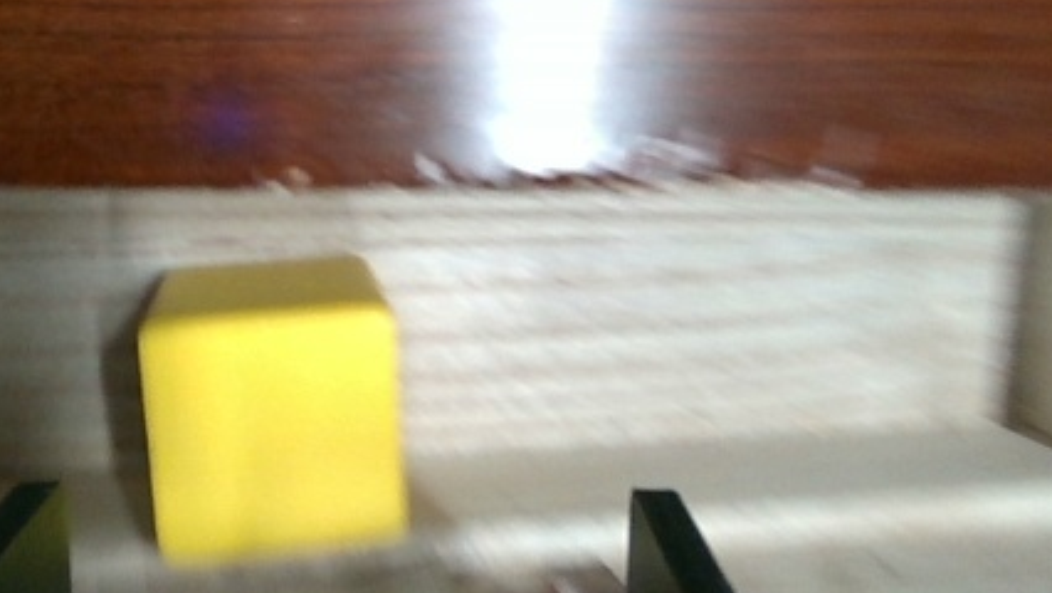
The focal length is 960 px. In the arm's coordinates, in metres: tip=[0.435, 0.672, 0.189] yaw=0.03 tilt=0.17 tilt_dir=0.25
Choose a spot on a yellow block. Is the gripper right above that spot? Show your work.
Yellow block: pixel (270, 401)
Spot straight below the gripper: (341, 449)
Error right in the image ≈ -0.014 m
Error up in the image ≈ 0.010 m
Image right, in the arm's axes = (cos(yaw), sin(yaw)) = (cos(0.03), sin(0.03)) = (1.000, 0.030)
Image up, in the arm's axes = (-sin(yaw), cos(yaw)) = (-0.030, 1.000)
Move = error right · image right + error up · image up = -0.014 · (1.000, 0.030) + 0.010 · (-0.030, 1.000) = (-0.014, 0.010) m
New position = tip + move = (0.435, 0.672) + (-0.014, 0.010) = (0.421, 0.682) m
Distance to move = √((-0.014)² + 0.010²) = 0.017 m
Lined up (within 0.02 m)? 0.017 < 0.02, so yes
